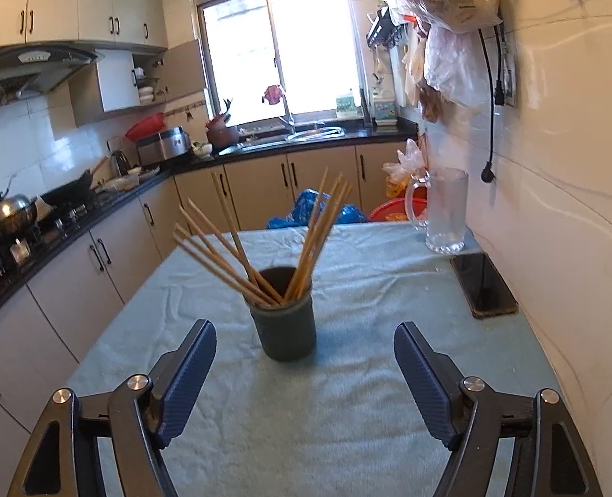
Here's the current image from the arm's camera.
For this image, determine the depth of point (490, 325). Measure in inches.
Looks like 13.3 in.
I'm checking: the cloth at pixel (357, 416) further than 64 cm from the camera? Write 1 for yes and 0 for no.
0
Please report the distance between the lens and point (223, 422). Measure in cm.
Somewhere near 27.6 cm.
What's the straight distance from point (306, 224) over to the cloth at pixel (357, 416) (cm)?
83.4 cm
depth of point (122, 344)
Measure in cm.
Somewhere near 39.8 cm.
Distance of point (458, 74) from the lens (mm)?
The camera is 543 mm from point (458, 74).
